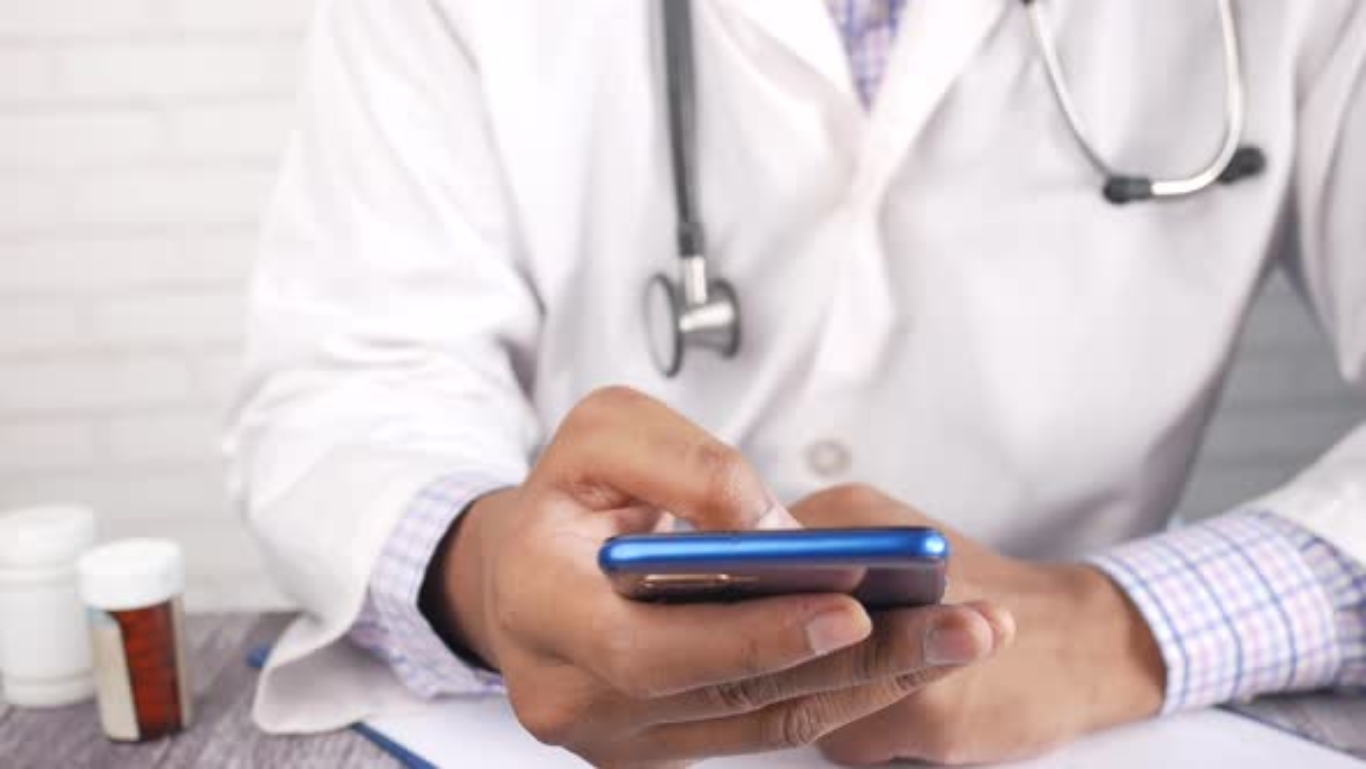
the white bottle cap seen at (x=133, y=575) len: 3 cm.
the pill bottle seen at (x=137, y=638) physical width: 3 cm.
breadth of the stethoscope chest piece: 4 cm.
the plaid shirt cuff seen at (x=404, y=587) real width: 7 cm.
